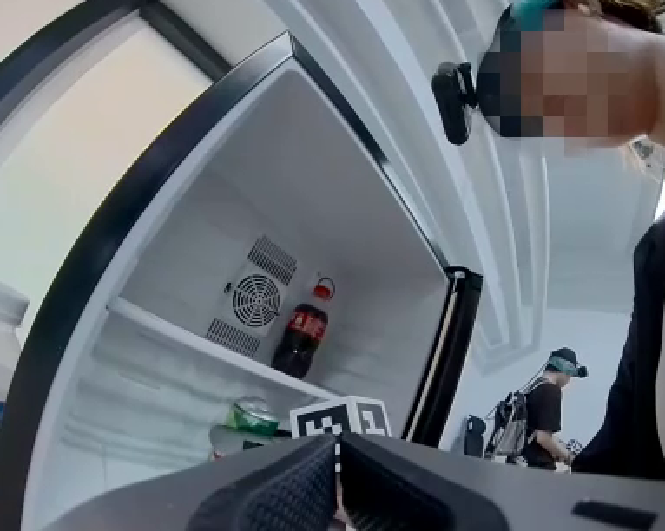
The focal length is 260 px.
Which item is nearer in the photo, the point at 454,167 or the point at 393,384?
the point at 393,384

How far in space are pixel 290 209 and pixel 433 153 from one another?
0.99m

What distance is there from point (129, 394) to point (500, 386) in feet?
9.74

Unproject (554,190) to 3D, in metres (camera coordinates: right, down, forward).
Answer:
(2.120, -0.779, 2.068)

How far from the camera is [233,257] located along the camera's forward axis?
370 millimetres

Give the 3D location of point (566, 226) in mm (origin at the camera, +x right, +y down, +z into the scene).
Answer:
(2529, -489, 2304)

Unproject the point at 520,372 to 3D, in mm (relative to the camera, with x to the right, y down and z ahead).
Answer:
(1910, 1036, 2182)

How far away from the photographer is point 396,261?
409mm

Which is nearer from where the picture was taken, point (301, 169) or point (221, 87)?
point (221, 87)

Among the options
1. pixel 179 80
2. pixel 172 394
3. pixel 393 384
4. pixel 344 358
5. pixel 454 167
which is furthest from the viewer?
pixel 454 167

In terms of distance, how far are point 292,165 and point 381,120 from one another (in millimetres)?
868

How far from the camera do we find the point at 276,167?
31.4 centimetres

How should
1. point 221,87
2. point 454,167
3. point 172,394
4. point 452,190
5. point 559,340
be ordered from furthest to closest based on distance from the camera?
point 559,340 > point 452,190 > point 454,167 > point 172,394 > point 221,87

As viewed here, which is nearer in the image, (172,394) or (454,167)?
(172,394)

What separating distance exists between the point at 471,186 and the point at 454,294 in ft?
3.25

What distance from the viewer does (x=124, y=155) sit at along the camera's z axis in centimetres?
62.0

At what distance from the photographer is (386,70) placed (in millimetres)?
878

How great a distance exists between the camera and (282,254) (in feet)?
1.41

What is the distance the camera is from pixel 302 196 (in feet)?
1.15

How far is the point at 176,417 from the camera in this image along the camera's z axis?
11.36 inches

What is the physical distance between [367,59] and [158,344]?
111.0 cm

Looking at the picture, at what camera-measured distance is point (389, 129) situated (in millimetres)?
1034

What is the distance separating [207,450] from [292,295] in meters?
0.28
